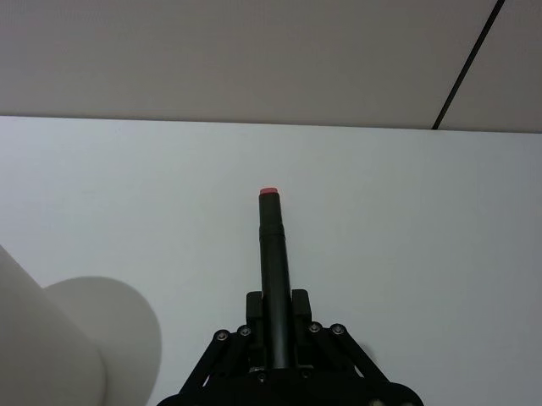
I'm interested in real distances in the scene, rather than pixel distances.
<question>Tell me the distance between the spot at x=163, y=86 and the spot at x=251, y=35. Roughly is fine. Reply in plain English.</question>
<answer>As the crow flies, the spot at x=163, y=86 to the spot at x=251, y=35 is 8 centimeters.</answer>
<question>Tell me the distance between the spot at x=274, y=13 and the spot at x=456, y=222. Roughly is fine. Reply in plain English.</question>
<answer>As the crow flies, the spot at x=274, y=13 to the spot at x=456, y=222 is 18 centimeters.</answer>
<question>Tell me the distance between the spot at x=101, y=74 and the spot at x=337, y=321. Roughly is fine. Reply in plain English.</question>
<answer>As the crow flies, the spot at x=101, y=74 to the spot at x=337, y=321 is 23 centimeters.</answer>
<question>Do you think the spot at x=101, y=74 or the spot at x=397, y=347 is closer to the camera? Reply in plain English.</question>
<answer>For the spot at x=101, y=74 versus the spot at x=397, y=347, closer to the camera is the spot at x=397, y=347.</answer>
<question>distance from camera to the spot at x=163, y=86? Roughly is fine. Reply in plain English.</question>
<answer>The spot at x=163, y=86 lies at roughly 25 centimeters from the camera.</answer>
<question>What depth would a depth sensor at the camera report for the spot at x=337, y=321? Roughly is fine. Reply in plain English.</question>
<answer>The depth of the spot at x=337, y=321 is 18 centimeters.</answer>
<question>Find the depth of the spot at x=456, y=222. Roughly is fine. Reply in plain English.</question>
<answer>In this image, the depth of the spot at x=456, y=222 is roughly 22 centimeters.</answer>
